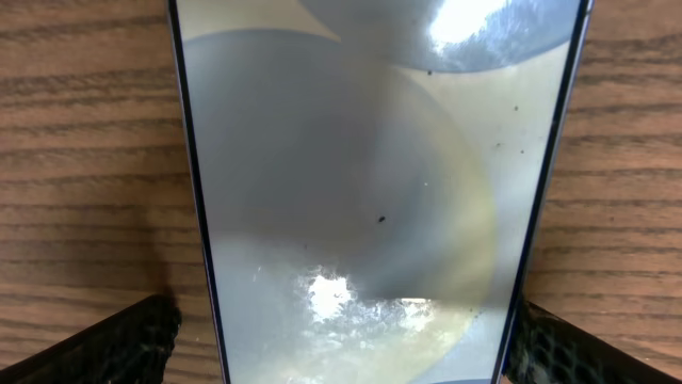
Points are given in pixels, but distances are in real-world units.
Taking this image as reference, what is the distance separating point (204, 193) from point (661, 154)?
106mm

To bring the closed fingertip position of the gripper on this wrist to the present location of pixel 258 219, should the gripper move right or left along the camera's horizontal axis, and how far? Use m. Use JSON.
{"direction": "left", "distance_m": 0.019}

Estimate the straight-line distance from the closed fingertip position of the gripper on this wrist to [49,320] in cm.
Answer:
8.3

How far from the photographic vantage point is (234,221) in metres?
0.082

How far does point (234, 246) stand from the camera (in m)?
0.084

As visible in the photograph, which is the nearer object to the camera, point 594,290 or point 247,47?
point 247,47

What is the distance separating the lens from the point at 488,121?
0.073 m

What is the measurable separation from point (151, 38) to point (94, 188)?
0.039m

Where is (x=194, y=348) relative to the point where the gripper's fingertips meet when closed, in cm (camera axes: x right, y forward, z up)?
(-4.2, 0.6, -1.2)

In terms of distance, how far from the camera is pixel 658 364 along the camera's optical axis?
0.101m

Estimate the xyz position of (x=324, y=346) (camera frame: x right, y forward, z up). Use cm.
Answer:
(-0.5, 9.2, -4.1)

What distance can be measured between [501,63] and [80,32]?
0.086m

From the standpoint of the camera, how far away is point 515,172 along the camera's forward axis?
0.077m

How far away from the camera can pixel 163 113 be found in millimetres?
77

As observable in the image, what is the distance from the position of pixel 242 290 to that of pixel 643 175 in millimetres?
101

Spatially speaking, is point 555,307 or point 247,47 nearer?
point 247,47

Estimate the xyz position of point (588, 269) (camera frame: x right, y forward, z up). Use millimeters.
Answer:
(65, 90, -20)

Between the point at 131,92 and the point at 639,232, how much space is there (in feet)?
0.411

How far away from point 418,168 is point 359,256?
2.5cm

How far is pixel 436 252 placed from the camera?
0.271 ft

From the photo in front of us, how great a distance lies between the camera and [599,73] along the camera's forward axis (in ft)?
0.238

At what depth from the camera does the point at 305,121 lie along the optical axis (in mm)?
73

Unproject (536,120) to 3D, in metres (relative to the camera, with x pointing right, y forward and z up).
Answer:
(0.041, 0.073, 0.015)
